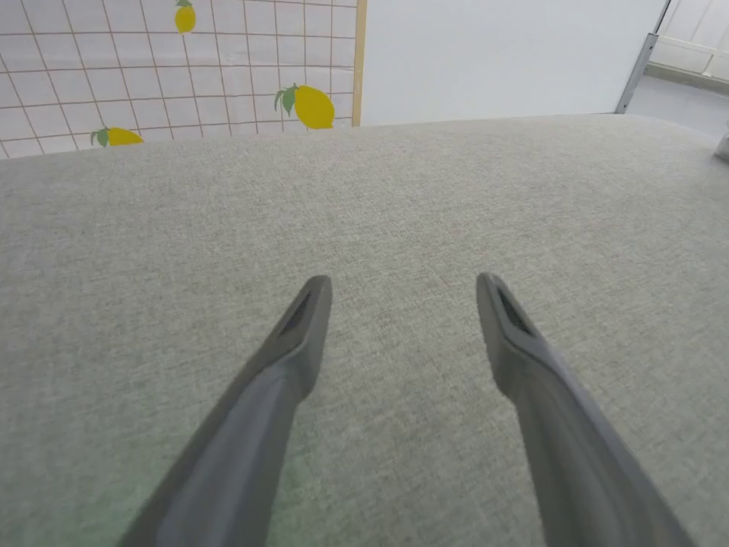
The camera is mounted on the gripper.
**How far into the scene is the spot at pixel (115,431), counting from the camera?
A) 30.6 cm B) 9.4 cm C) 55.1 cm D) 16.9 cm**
B

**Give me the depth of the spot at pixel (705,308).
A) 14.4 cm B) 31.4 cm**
A

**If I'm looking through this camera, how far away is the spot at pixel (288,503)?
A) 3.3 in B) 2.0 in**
A

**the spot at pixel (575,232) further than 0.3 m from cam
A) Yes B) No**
B

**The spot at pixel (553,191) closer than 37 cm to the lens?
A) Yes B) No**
A

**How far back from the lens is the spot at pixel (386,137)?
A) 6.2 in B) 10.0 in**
B

